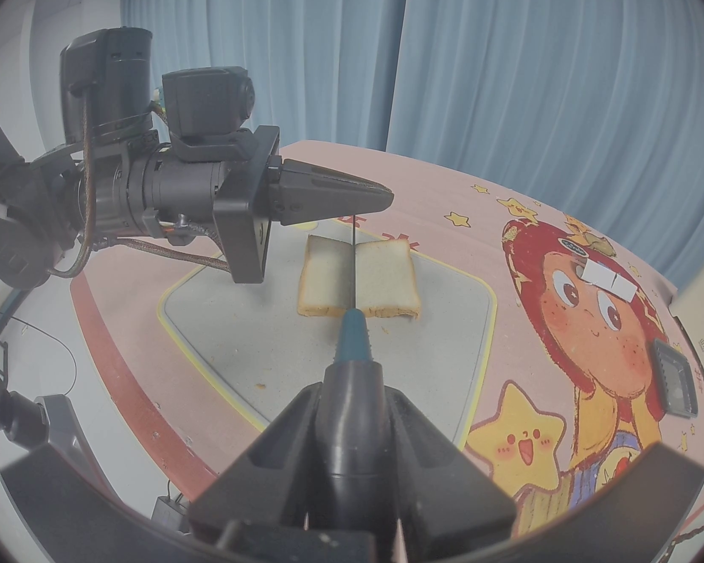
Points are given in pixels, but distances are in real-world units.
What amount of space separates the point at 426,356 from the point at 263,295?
13.5cm

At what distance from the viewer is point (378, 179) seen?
1.130ft

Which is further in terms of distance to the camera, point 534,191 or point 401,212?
point 534,191

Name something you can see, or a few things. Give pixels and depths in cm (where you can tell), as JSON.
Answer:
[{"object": "knife", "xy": [353, 342]}, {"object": "grey cutting board", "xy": [237, 330], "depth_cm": 15.4}, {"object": "small black tray", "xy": [676, 376]}]

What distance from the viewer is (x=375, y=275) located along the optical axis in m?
0.175

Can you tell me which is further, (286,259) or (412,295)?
(286,259)

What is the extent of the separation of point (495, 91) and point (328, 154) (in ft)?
2.408

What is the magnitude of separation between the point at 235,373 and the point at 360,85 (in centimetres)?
106.4

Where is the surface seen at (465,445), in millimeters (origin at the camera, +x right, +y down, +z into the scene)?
(69, 102, 109)

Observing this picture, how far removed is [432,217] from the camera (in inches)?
10.80

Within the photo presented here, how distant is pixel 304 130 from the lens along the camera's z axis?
0.990 m

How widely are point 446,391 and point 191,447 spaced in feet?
0.547

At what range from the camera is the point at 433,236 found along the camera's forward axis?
246mm

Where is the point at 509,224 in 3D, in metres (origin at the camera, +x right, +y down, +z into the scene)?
(0.239, -0.084, 0.282)

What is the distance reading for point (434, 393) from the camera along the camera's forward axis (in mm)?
129

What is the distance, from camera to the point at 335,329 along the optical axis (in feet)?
0.521

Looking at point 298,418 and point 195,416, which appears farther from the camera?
point 195,416

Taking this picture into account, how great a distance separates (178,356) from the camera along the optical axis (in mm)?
136
